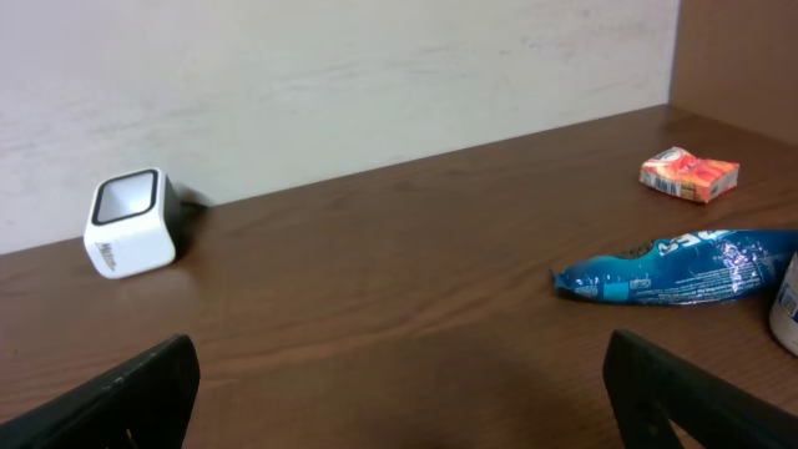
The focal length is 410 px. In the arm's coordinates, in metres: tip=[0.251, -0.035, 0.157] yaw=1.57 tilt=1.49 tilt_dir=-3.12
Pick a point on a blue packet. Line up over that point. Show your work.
Blue packet: at (707, 266)
Spot straight below the gripper: below the image
Offset right in the image ≈ 0.205 m
Offset up in the image ≈ 0.179 m
Image right, in the arm's axes = (cos(yaw), sin(yaw)) = (cos(1.57), sin(1.57)) = (0.001, 1.000)
Image up, in the arm's axes = (-sin(yaw), cos(yaw)) = (-1.000, 0.001)
Move = offset right × image right + offset up × image up = 0.205 × (0.001, 1.000) + 0.179 × (-1.000, 0.001) = (-0.179, 0.205) m
New position = tip + move = (0.251, -0.035) + (-0.179, 0.205) = (0.072, 0.170) m
Length of the move = √((-0.179)² + 0.205²) = 0.272 m
Lined up to begin with (within 0.02 m)? 0.272 ≥ 0.02, so no
